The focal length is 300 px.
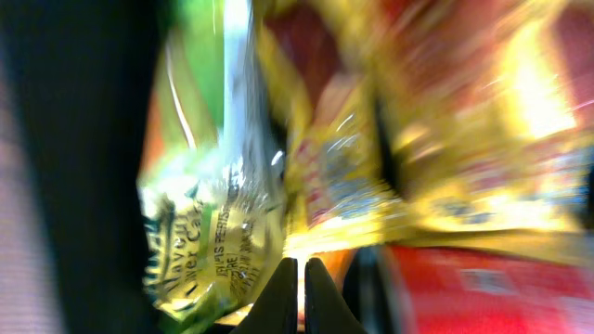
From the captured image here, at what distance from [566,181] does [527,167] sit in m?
0.016

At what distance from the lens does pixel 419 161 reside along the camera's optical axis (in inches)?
4.30

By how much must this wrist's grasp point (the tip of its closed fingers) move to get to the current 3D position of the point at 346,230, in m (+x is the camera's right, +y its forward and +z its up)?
(0.018, 0.014, 0.011)

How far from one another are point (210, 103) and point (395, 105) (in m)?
0.064

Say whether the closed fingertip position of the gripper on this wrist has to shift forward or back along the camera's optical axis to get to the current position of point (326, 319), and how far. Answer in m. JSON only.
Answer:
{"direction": "back", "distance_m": 0.037}

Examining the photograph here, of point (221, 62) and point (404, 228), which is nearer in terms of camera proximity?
point (221, 62)

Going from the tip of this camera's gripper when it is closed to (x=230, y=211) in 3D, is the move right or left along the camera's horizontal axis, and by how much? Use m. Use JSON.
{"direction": "left", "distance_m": 0.022}

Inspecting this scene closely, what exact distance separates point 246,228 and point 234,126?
0.035 m

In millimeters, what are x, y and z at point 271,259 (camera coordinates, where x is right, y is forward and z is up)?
(-10, 109, -33)

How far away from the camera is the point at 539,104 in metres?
0.105

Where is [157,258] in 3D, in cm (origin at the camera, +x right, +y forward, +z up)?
(-4.6, 9.7, -3.0)

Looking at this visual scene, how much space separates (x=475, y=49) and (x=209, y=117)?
3.53 inches

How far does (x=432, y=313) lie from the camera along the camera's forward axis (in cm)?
9.1

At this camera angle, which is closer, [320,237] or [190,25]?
[190,25]

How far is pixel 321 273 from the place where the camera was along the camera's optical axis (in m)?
0.080

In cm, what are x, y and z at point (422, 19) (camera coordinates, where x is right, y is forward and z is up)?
(4.1, 9.9, 4.9)

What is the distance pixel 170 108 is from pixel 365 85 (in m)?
0.065

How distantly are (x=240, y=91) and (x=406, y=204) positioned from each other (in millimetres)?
70

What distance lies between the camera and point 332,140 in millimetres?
104

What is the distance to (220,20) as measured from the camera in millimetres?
88

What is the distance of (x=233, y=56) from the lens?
3.54 inches

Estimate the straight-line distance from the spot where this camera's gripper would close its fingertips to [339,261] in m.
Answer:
0.025

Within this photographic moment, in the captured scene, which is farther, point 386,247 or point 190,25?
point 386,247

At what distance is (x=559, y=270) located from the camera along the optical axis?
0.318 feet

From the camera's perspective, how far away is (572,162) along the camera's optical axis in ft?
0.349
